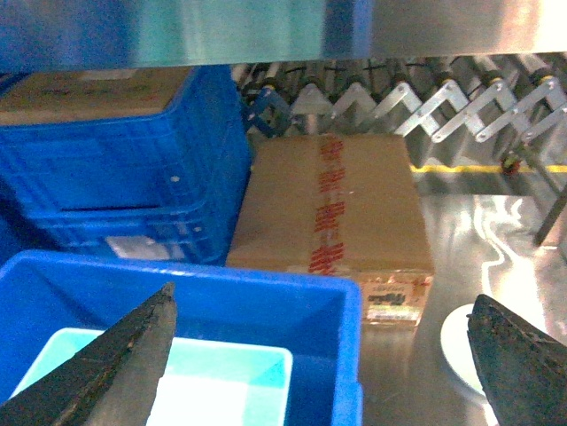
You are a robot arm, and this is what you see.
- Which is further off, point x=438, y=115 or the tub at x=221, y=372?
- point x=438, y=115
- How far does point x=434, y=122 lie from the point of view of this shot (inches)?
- 38.1 in
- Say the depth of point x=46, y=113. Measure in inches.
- 20.6 in
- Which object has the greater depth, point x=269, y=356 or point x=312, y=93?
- point x=312, y=93
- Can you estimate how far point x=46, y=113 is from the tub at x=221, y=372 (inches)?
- 18.0 in
